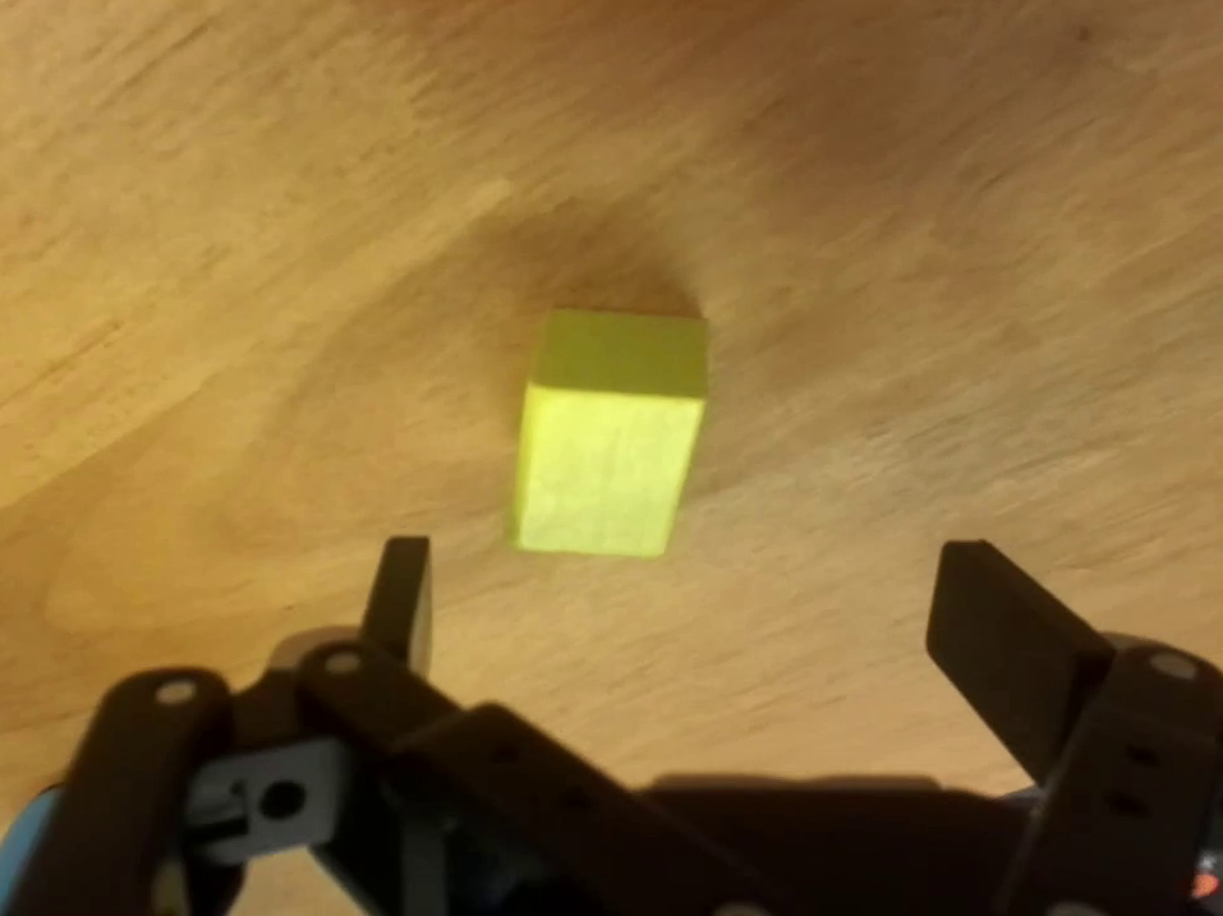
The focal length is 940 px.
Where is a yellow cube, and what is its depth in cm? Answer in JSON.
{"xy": [608, 438], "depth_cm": 15.3}
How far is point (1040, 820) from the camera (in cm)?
8.0
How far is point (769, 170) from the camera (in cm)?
15.5
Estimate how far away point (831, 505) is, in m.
0.200
